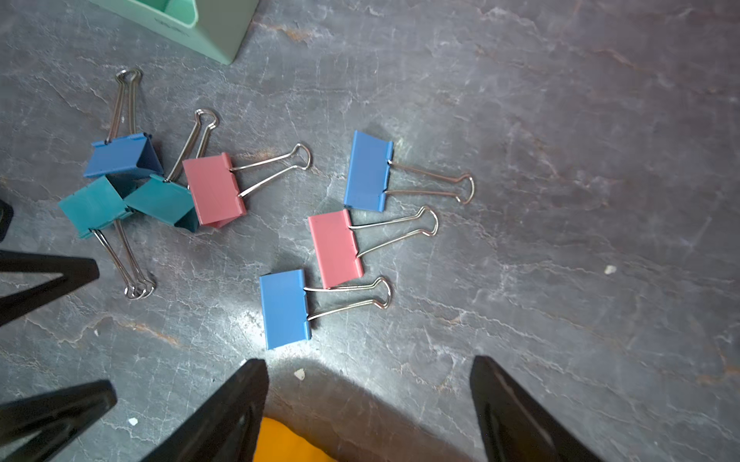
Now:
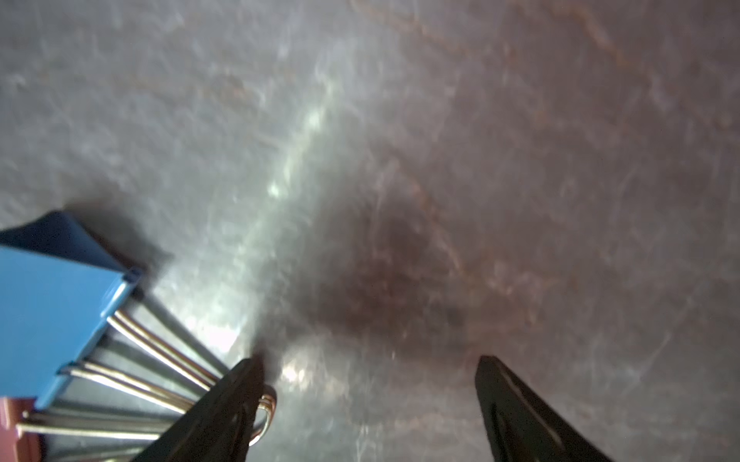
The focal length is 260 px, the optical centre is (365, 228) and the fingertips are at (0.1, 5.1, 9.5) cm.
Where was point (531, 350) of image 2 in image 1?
[608, 223]
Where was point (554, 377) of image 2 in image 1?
[627, 242]
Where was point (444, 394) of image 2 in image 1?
[553, 248]
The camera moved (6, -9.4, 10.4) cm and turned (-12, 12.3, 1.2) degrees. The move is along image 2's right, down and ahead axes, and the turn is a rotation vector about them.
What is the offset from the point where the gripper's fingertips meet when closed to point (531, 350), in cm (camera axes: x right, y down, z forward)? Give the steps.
In image 1: (608, 223)
Lens distortion: small
With the camera's turn undone = (608, 223) rotated by (12, -12.3, -1.2) degrees = (524, 168)
Parallax in y = 168 - 350 = -182 px
Pixels from centre = 168 - 228 = -60 px
Depth = (focal length * move down - pixels from centre * move ahead) / parallax = (260 * (-9.4) - (-60) * 10.4) / (-182) = (-2444 - (-624)) / (-182) = -1820 / (-182) = 10.0 cm
Right of the camera: about 6.4 cm
Down from the camera: about 4.4 cm
From the fingertips = (right, down, depth) - fingertips = (6.4, 4.4, 10.0) - (0.1, 5.1, 9.5) = (6.3, -0.7, 0.5) cm
Between the fingers? no
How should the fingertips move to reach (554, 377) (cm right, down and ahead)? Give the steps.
In image 1: (627, 242)
Lens distortion: small
With the camera's turn undone = (627, 242) rotated by (12, -12.3, -1.2) degrees = (535, 185)
Parallax in y = 185 - 377 = -192 px
Pixels from centre = 185 - 228 = -43 px
Depth = (focal length * move down - pixels from centre * move ahead) / parallax = (260 * (-9.4) - (-43) * 10.4) / (-192) = (-2444 - (-447.2)) / (-192) = -1996.8 / (-192) = 10.4 cm
Right of the camera: about 7.6 cm
Down from the camera: about 5.6 cm
From the fingertips = (right, down, depth) - fingertips = (7.6, 5.6, 10.4) - (0.1, 5.1, 9.5) = (7.5, 0.5, 0.9) cm
Between the fingers? no
